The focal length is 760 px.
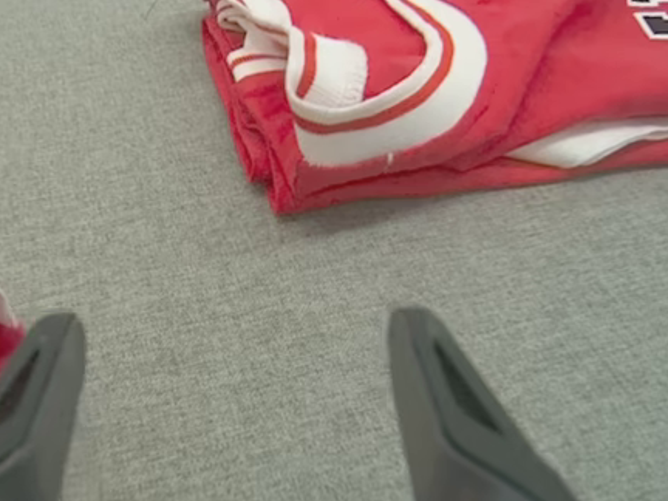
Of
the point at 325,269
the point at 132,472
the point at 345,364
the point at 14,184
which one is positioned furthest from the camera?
the point at 14,184

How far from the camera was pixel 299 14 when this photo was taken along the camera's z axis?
261 mm

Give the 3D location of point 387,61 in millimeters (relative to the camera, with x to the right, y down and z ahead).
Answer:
(14, -51, 211)

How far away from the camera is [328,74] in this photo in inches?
7.66

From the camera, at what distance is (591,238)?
0.227 m

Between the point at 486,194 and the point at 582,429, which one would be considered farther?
the point at 486,194

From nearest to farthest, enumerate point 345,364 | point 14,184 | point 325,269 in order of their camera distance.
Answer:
point 345,364 < point 325,269 < point 14,184

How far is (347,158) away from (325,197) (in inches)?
0.84

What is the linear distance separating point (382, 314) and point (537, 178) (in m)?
0.073

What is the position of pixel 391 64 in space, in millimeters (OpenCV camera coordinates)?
(15, -50, 212)

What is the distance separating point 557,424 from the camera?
0.599 ft

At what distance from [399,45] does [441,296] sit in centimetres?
8.6

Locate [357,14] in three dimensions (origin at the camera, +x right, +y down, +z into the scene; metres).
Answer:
(0.007, -0.079, 0.263)

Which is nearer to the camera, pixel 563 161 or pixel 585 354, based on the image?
pixel 585 354

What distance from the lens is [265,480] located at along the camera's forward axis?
0.547ft

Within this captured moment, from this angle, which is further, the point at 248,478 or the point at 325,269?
the point at 325,269

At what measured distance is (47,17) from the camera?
331 millimetres

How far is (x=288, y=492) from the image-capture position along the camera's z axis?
16.5cm

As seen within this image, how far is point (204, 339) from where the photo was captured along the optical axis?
0.629ft

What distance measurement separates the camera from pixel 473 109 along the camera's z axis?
22.1 cm

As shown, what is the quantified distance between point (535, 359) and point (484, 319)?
16mm

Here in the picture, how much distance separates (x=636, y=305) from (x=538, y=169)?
5.3cm

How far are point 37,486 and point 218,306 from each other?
4.79 inches
